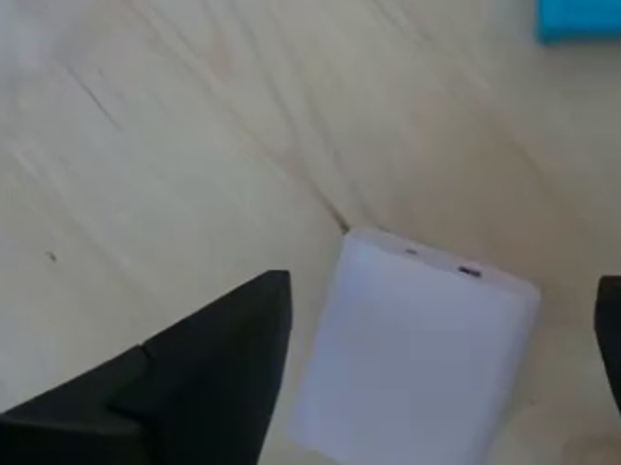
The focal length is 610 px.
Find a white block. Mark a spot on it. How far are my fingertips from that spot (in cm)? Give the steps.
Where the fingertips would meet: pixel (440, 299), depth ~ 11.0 cm
White block: pixel (426, 319), depth ~ 11.7 cm
Forward = object depth - fingertip depth = 11.7 - 11.0 = 0.7 cm
Right of the fingertips ~ -0.2 cm
Down from the fingertips ~ 0.5 cm
Straight-line distance = sqrt(forward**2 + right**2 + down**2) = sqrt(0.7**2 + (-0.2)**2 + 0.5**2) = 0.9 cm
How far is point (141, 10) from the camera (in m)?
0.148
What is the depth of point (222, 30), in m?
0.146
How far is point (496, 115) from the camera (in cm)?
13.8
